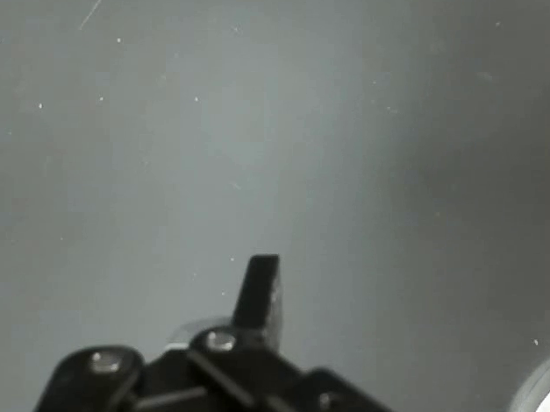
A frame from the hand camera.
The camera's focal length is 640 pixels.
depth of the point at (110,311)	37.4 centimetres.
the point at (78,376) camera distance	10.7 centimetres.
depth at the point at (263,176)	33.9 centimetres.
